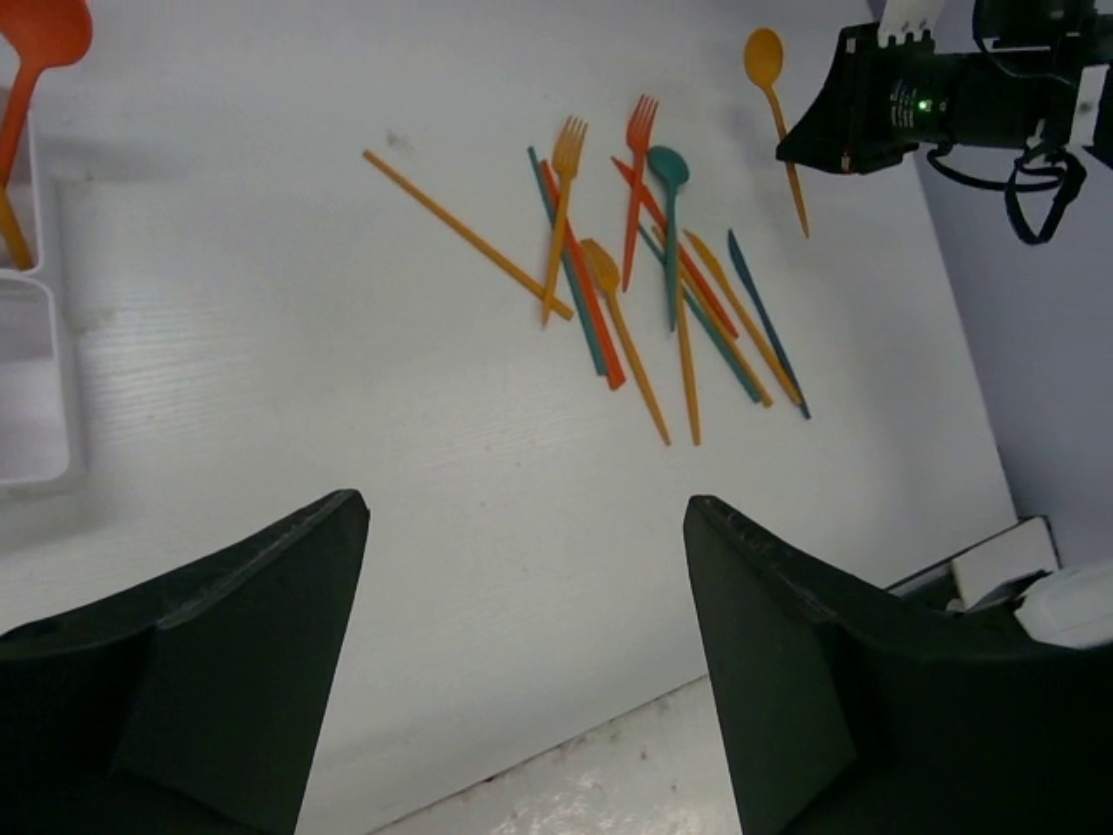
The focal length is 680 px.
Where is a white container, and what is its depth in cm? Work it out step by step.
Location: (40, 425)
Edge pixels: (41, 167), (41, 491)
Size in the image = 491 - 167 = 324 px
True size ≈ 17.1 cm
Distance from the camera = focal length · true size / size in the image = 680 · 17.1 / 324 = 35.9 cm
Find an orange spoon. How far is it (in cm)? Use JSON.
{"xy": [47, 33], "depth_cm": 30.7}
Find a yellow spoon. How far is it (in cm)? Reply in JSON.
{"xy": [762, 47], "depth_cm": 58.3}
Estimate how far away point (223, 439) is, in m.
0.399
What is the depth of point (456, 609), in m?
0.446
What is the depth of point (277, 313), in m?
0.424
